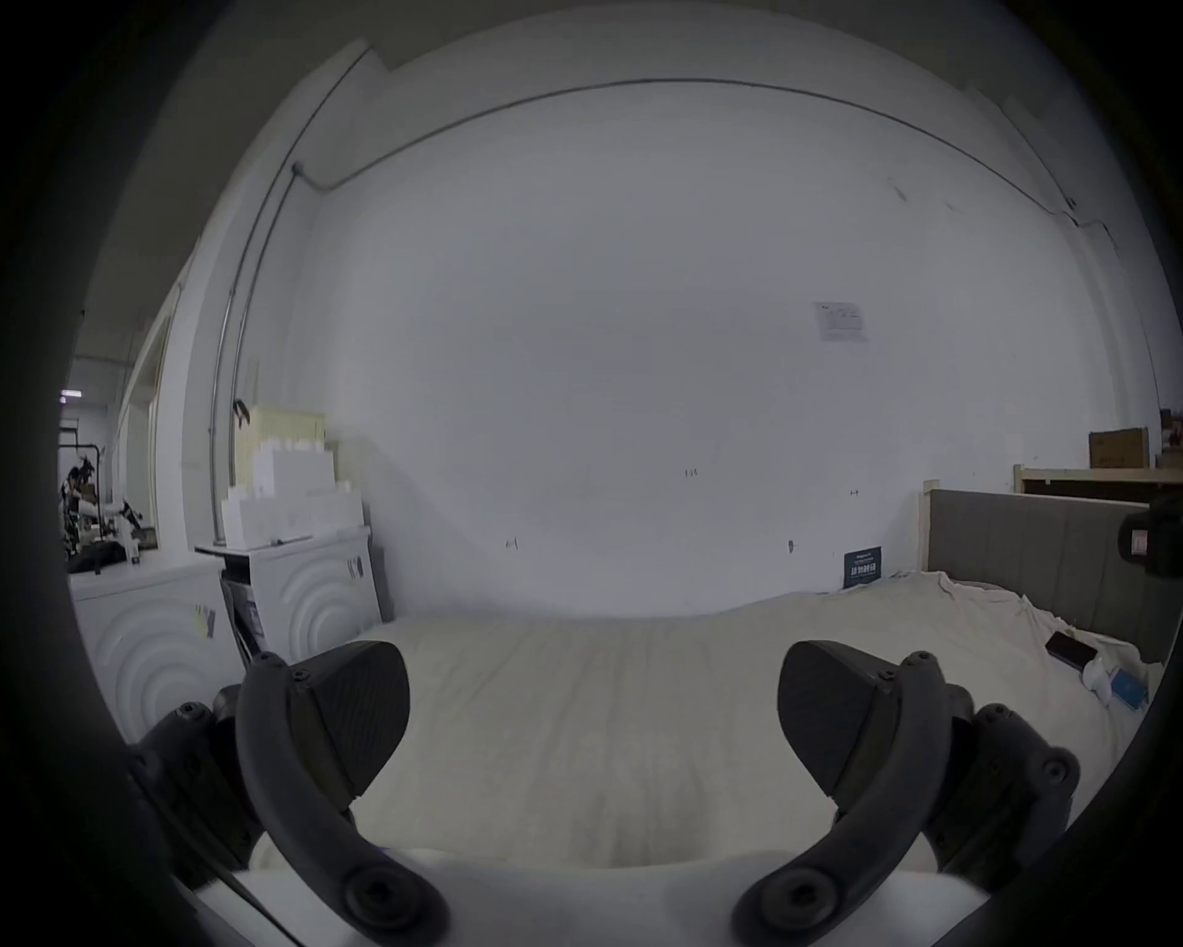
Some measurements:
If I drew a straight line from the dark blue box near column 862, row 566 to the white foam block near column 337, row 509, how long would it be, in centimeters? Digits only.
198.9

